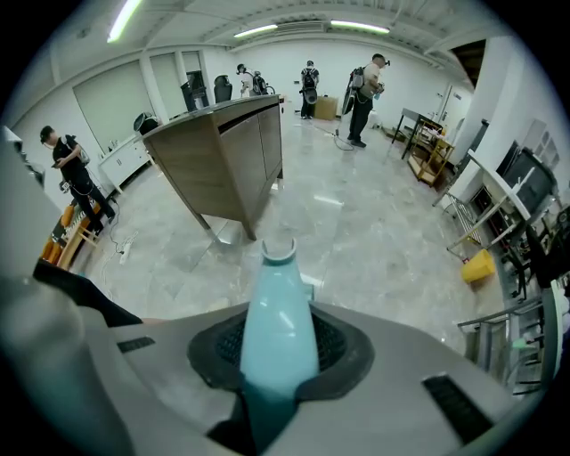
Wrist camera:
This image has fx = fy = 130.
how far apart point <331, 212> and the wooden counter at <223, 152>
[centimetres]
86.2 cm
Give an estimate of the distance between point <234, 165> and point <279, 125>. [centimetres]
68.6 cm
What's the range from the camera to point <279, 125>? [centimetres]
86.4 cm
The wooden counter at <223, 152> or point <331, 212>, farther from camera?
point <331, 212>
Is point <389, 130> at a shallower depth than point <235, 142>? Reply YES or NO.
NO
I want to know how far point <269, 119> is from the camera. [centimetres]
68.9 cm
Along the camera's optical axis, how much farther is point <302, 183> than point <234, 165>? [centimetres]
74.6 cm
